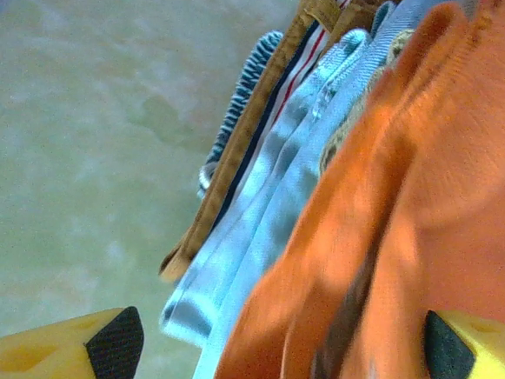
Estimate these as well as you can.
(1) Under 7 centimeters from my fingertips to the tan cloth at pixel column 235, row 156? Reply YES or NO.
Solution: NO
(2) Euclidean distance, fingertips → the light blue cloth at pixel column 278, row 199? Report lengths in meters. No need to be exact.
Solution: 0.07 meters
